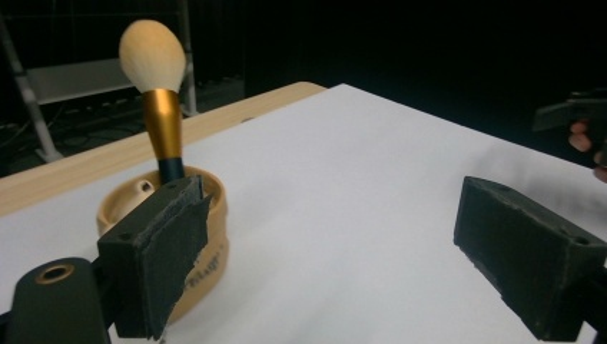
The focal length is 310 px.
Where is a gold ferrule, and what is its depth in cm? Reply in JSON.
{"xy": [161, 101], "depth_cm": 20.8}
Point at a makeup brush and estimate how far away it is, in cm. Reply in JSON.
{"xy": [151, 52], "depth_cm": 20.2}
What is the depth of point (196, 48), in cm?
209.4
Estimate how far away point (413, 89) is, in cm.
112.9
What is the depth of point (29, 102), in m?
1.283
